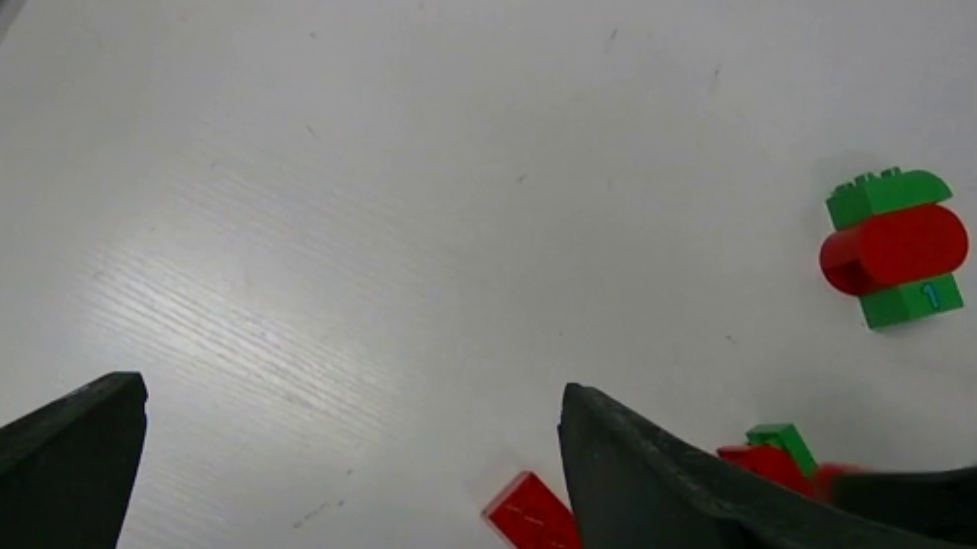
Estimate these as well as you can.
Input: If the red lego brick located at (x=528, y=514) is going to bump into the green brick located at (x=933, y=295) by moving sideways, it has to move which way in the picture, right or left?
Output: right
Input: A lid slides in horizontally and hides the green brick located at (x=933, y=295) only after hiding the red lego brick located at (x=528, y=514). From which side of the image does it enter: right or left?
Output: left
